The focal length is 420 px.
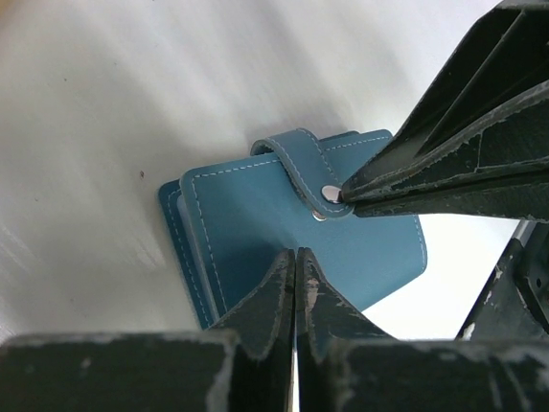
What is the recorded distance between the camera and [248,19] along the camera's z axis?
0.179m

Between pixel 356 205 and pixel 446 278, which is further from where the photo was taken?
pixel 446 278

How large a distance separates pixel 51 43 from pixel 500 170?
5.57 inches

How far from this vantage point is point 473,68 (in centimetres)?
13.2

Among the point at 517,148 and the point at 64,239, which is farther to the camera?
the point at 64,239

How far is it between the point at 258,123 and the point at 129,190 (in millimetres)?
60

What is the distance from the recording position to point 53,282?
132 mm

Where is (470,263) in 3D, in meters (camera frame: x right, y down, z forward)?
(0.120, 0.035, 0.244)

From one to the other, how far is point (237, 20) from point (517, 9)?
10.9 centimetres

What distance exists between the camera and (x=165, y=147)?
155mm

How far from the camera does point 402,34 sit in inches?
9.20

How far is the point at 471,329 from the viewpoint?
0.777 feet

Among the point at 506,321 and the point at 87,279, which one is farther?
the point at 506,321

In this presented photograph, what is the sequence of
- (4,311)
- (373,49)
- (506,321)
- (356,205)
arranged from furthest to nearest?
(506,321)
(373,49)
(356,205)
(4,311)

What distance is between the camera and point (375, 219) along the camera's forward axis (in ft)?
0.571

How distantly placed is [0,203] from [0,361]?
0.363ft

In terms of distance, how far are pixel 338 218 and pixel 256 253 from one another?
35mm

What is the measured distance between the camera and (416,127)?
0.465 feet

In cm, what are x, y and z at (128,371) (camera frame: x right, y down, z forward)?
(-1.1, 1.3, 3.3)

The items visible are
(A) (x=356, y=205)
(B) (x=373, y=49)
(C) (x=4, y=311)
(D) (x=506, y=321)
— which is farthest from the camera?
(D) (x=506, y=321)

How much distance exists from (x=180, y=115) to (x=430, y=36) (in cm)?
17.3

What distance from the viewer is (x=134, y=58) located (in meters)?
0.152

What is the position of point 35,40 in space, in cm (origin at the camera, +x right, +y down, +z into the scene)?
(-7.6, -5.3, 13.7)
